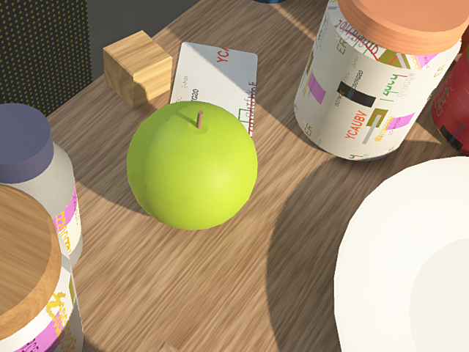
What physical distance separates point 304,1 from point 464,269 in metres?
0.241

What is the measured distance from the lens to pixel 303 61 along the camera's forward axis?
39.7 centimetres

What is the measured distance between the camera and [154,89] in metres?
0.347

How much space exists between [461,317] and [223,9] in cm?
26.8

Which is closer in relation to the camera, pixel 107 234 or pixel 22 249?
pixel 22 249

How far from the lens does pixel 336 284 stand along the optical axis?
27.4cm

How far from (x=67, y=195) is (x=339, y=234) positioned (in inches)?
6.14

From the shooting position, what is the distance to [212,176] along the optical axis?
0.259 m

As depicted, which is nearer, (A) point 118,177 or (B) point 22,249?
(B) point 22,249

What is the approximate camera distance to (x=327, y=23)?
0.299 meters

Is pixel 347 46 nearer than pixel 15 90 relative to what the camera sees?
Yes

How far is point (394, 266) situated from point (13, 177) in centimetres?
19.8

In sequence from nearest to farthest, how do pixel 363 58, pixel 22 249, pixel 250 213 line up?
1. pixel 22 249
2. pixel 363 58
3. pixel 250 213

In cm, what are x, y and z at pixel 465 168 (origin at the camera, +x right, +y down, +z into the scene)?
(13.9, -0.5, 33.5)

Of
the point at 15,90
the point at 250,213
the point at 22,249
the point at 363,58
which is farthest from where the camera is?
the point at 15,90

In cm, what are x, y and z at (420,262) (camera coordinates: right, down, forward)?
(10.3, 4.8, 30.9)

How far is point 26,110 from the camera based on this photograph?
21.9cm

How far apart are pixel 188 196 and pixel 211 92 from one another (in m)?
0.123

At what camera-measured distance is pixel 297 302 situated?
11.36 inches

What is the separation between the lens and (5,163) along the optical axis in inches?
8.02

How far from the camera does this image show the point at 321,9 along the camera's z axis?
436mm

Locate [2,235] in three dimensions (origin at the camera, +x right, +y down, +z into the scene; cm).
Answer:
(-7.6, 1.9, 18.2)

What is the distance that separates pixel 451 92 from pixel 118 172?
0.706 ft
